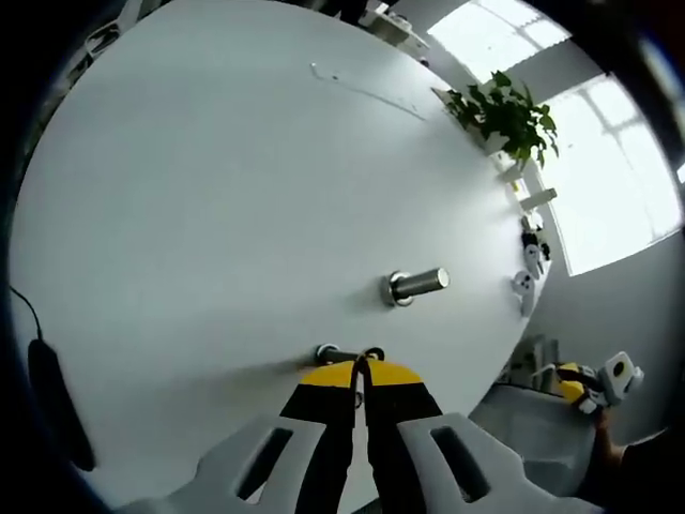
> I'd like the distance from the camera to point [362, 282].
Point [362, 282] appears at a camera distance of 218 millimetres.
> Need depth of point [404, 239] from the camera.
Point [404, 239] appears at a camera distance of 270 millimetres.
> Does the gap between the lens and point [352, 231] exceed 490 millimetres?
No.
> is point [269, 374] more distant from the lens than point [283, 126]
No.
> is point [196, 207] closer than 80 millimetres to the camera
No.
